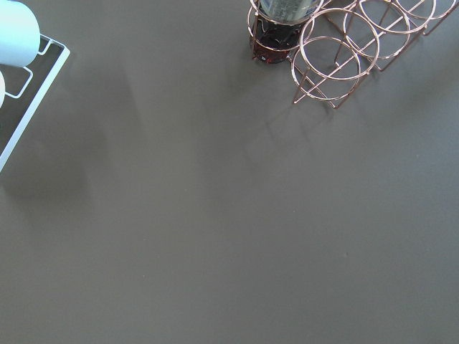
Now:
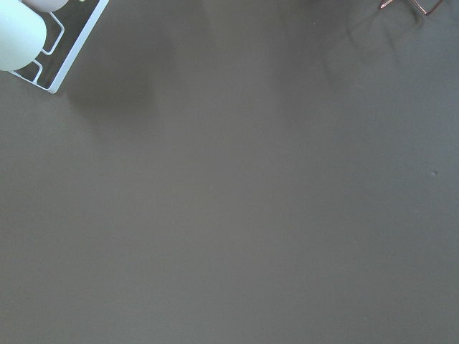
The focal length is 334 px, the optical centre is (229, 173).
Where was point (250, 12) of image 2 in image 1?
[178, 106]
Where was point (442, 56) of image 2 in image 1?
[350, 145]
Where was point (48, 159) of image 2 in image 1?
out of view
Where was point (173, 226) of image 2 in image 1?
[107, 314]
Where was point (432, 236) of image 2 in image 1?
[345, 314]
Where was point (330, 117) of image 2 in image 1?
[252, 204]
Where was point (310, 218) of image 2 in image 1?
[235, 301]
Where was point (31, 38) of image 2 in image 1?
out of view
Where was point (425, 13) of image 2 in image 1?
[334, 106]
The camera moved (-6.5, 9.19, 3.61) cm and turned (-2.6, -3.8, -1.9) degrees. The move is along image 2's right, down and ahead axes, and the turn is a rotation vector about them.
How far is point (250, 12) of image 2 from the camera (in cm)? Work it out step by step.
Match in image 1: (178, 106)
Lens distortion: small
With the camera's turn undone = (178, 106) rotated by (2.6, 3.8, 1.9) degrees = (203, 89)
Disparity in y = 89 - 12 = 77 px
Pixels from centre = 89 - 173 = -84 px
Depth = (focal length * move down - pixels from centre * move ahead) / disparity = (334 * 9.19 - (-84) * 3.61) / 77 = (3069.46 - (-303.24)) / 77 = 3372.7 / 77 = 43.8 cm
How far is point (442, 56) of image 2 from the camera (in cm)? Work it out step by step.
Match in image 1: (350, 145)
Lens distortion: small
With the camera's turn undone = (350, 145) rotated by (2.6, 3.8, 1.9) degrees = (378, 133)
Disparity in y = 133 - 56 = 77 px
Pixels from centre = 133 - 173 = -40 px
Depth = (focal length * move down - pixels from centre * move ahead) / disparity = (334 * 9.19 - (-40) * 3.61) / 77 = (3069.46 - (-144.4)) / 77 = 3213.86 / 77 = 41.7 cm
